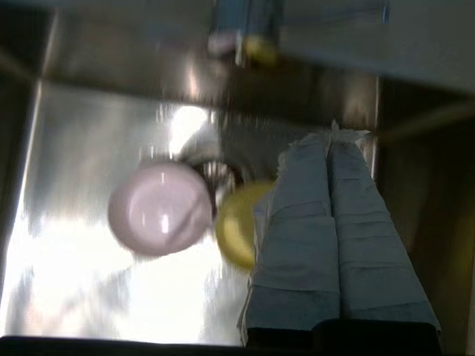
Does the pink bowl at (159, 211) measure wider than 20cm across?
No
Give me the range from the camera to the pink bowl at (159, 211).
46.0cm
